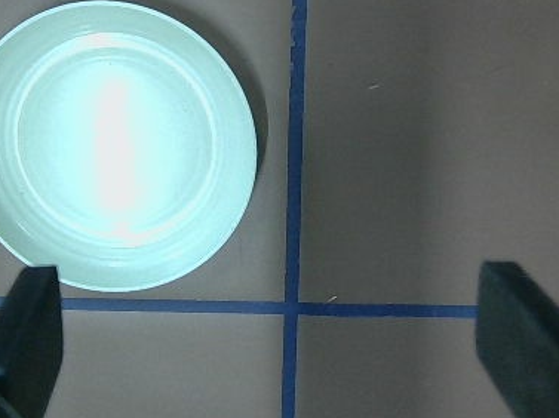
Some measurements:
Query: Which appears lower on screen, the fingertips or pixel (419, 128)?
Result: The fingertips.
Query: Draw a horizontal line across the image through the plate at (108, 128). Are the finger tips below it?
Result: Yes.
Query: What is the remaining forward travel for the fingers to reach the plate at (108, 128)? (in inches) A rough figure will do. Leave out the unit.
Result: 12
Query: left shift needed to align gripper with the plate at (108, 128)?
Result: Yes.
